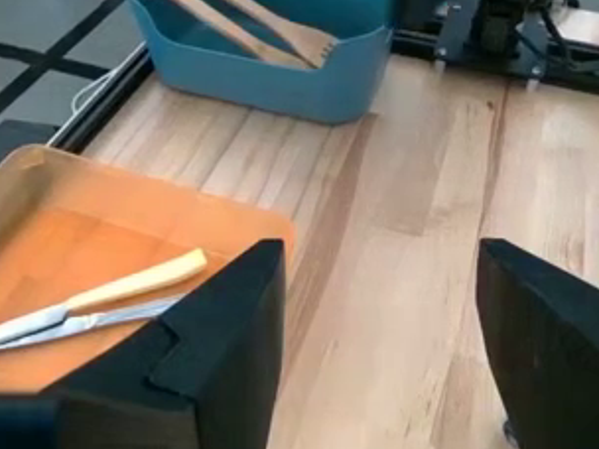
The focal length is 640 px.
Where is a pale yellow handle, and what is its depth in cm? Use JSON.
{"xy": [170, 272], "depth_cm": 50.9}
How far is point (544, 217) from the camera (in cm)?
58.8
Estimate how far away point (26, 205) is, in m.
0.555
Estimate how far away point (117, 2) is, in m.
2.430
